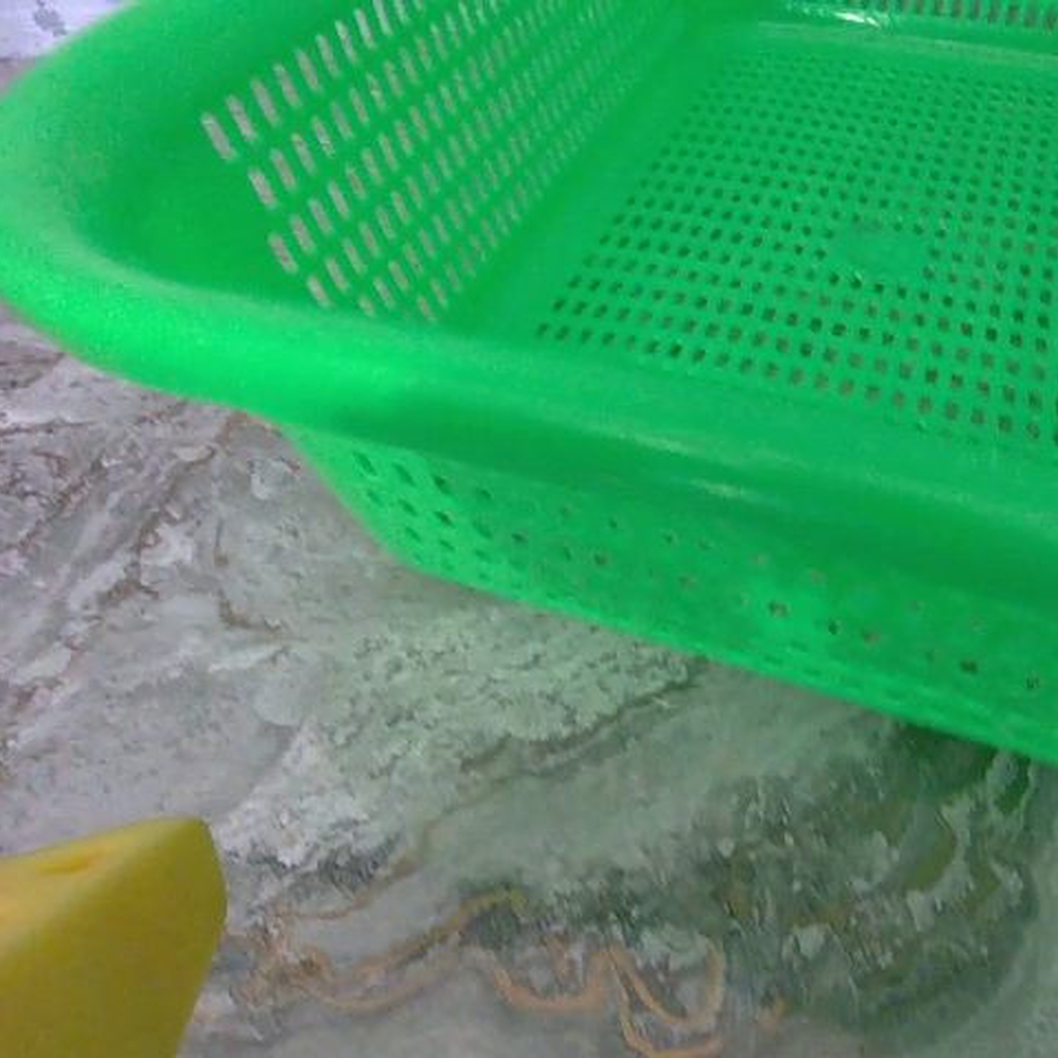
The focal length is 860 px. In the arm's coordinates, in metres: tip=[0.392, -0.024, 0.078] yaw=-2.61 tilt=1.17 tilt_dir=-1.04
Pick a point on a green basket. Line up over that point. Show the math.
Green basket: at (812, 508)
Where the gripper would land: (654, 999)
Offset right in the image ≈ 0.017 m
Offset up in the image ≈ 0.021 m
Image right, in the arm's axes = (cos(yaw), sin(yaw)) = (cos(-2.61), sin(-2.61)) = (-0.862, -0.507)
Image up, in the arm's axes = (-sin(yaw), cos(yaw)) = (0.507, -0.862)
Move = offset right × image right + offset up × image up = 0.017 × (-0.862, -0.507) + 0.021 × (0.507, -0.862) = (-0.004, -0.027) m
Goal = tip + move = (0.392, -0.024) + (-0.004, -0.027) = (0.388, -0.051) m
Distance to move = √((-0.004)² + (-0.027)²) = 0.027 m
Lined up to begin with (within 0.02 m)? 0.027 ≥ 0.02, so no
